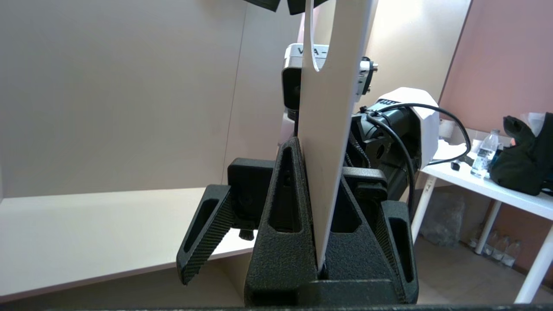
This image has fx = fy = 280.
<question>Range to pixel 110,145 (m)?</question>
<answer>Depth: 0.938 meters.</answer>
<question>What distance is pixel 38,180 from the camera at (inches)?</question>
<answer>Roughly 34.2 inches from the viewpoint.</answer>
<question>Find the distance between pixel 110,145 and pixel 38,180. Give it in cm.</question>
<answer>Roughly 22.6 centimeters in a straight line.</answer>
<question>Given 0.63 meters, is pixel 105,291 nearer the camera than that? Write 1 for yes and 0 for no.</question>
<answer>0</answer>
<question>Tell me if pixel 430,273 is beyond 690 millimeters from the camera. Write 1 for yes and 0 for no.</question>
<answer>1</answer>
